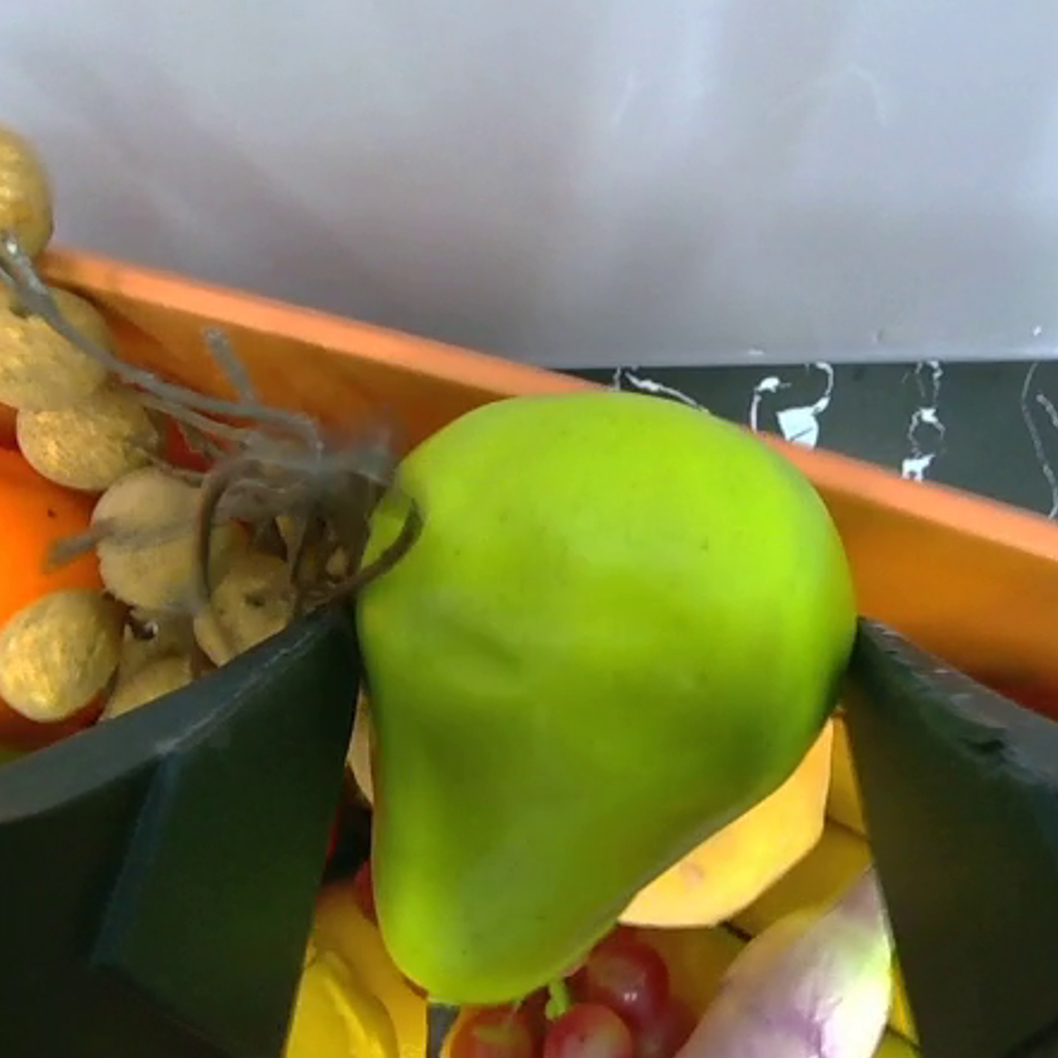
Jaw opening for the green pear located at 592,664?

6.3 cm

